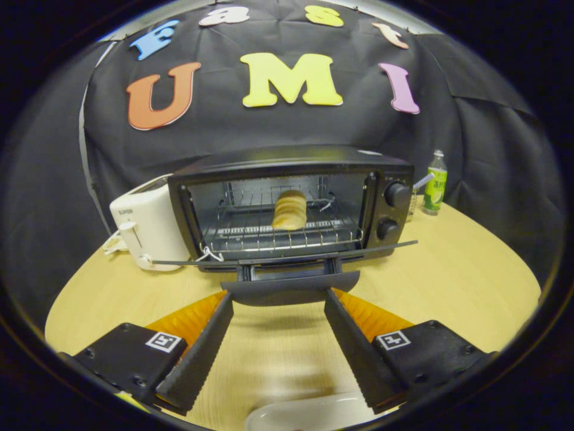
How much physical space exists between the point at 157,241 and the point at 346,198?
0.326 metres

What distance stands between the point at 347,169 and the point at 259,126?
44.9 cm

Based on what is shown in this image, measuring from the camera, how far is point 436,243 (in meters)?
0.333

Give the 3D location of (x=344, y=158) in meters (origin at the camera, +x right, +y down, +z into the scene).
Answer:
(0.074, -0.084, 0.233)

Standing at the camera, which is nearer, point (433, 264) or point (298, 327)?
point (298, 327)

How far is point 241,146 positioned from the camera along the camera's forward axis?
563 millimetres

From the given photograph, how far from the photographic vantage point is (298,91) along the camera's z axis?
20.76 inches

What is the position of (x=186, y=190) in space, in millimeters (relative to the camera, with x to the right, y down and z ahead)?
(-121, -37, 215)

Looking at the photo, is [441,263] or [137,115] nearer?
[441,263]

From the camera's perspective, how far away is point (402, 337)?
6.0cm

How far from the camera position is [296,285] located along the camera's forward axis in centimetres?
14.4

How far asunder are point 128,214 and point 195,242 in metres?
0.128

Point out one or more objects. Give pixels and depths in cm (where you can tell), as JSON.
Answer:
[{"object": "wire rack", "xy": [281, 233]}, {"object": "white dish", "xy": [311, 413]}, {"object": "white pop-up toaster", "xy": [147, 227], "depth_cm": 24.6}, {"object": "green bottle", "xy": [435, 182], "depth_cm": 40.6}, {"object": "round wooden table", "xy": [460, 281]}, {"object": "black toaster oven", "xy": [292, 203]}]

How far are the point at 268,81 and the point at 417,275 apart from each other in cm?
73.3

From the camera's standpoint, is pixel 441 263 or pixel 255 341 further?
pixel 441 263

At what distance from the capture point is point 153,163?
1.754 feet

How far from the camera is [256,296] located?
0.477ft

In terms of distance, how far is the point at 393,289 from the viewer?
24.4 cm
